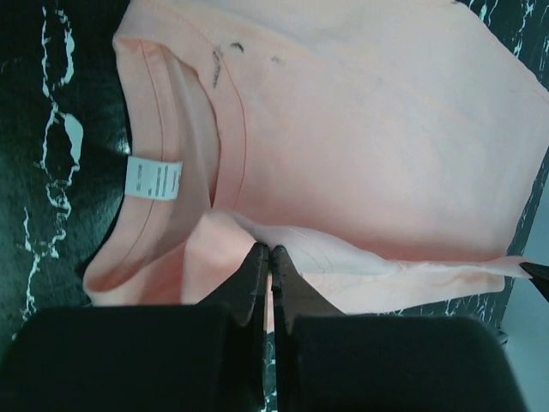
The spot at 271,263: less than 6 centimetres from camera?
no

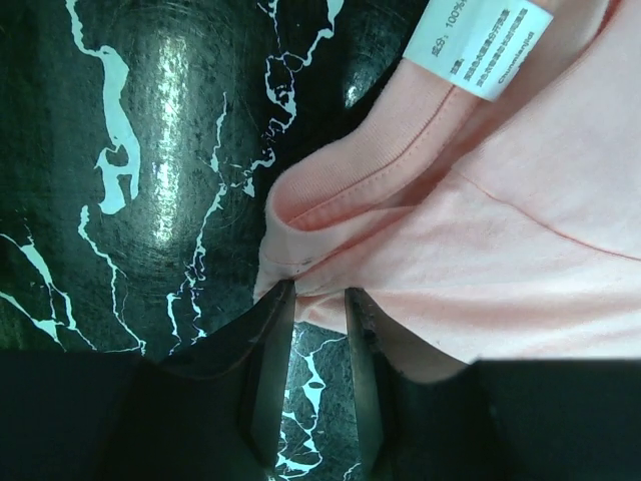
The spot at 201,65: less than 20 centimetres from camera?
yes

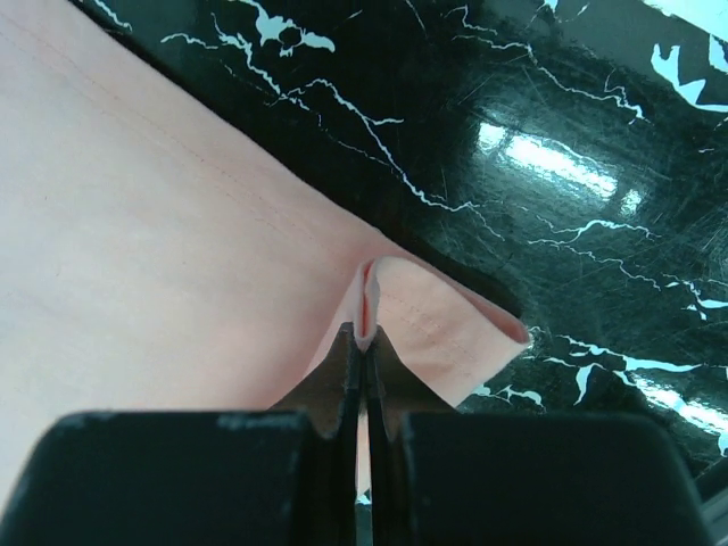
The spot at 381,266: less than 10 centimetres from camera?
no

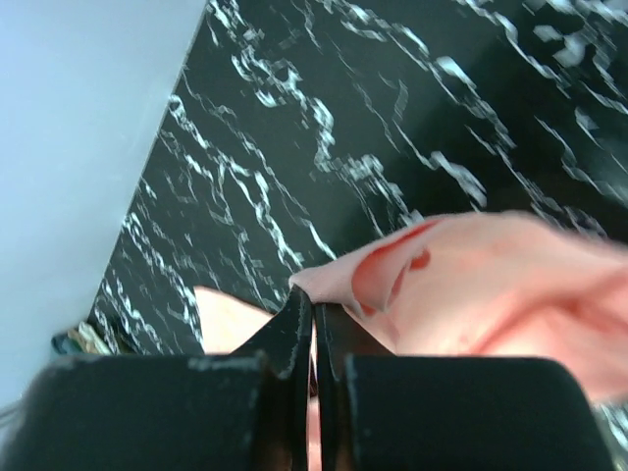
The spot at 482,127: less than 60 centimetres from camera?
yes

